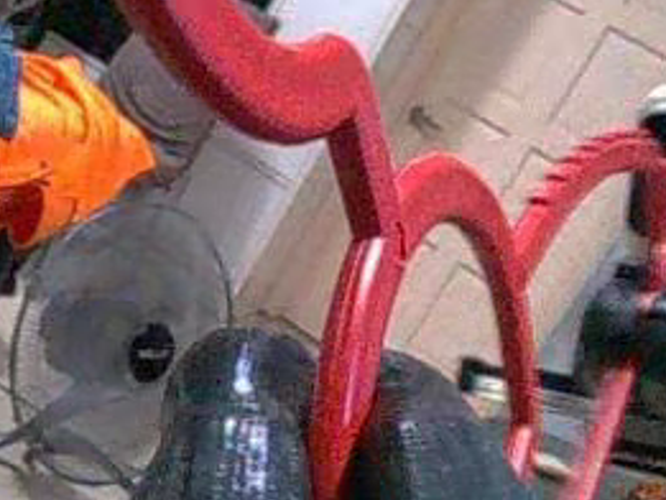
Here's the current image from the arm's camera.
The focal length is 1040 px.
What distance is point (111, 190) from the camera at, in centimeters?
107.9 cm
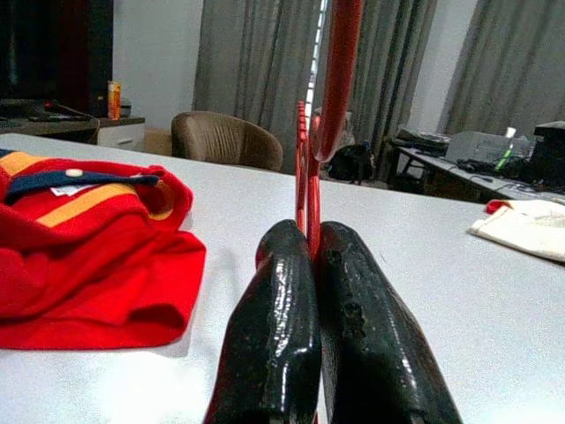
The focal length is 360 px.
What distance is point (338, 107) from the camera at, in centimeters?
6.8 cm
